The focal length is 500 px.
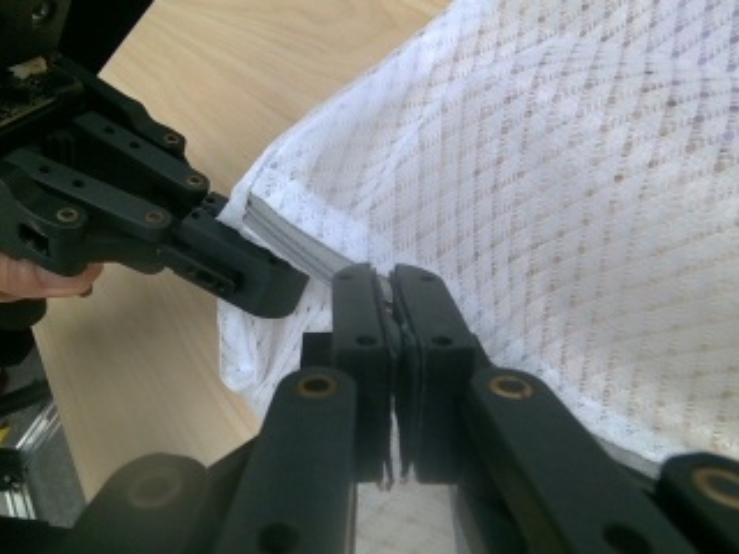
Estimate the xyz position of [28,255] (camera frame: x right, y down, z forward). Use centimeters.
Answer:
(-8.6, -0.6, 12.1)

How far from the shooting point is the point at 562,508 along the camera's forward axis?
0.05 m

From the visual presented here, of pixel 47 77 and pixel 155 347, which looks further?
pixel 155 347

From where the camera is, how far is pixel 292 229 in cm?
12.9

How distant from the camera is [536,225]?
155 millimetres

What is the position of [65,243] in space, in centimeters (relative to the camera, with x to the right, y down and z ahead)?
(-7.3, -0.8, 11.6)

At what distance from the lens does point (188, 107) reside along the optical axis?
306 millimetres

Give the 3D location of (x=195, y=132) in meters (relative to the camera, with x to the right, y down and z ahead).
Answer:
(-0.104, -0.086, 0.292)

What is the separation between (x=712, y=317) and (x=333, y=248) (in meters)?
0.10

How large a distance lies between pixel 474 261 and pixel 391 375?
8.4 centimetres

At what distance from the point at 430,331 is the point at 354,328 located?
0.039 ft

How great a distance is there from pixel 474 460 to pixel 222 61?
30.0cm

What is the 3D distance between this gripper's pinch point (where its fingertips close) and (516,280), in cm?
6.1

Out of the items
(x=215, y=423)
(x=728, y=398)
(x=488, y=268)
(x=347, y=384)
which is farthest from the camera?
(x=215, y=423)

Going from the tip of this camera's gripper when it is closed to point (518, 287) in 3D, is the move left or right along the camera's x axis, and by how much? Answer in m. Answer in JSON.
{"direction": "right", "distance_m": 0.043}

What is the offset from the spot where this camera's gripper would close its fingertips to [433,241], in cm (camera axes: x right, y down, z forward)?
(1.8, -1.8, 4.7)

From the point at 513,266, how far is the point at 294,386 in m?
0.10

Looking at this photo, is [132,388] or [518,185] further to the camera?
[132,388]

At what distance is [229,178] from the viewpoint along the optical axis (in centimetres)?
26.0

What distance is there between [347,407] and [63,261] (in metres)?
0.09

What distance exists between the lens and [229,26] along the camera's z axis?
0.31 m

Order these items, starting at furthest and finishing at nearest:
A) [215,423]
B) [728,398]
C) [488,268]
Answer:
1. [215,423]
2. [488,268]
3. [728,398]

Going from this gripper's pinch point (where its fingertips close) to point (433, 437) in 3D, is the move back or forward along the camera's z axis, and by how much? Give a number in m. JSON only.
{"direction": "back", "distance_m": 0.034}

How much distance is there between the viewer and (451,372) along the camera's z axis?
0.08m

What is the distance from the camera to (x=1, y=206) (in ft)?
0.37

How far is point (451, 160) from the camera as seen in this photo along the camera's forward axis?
161mm
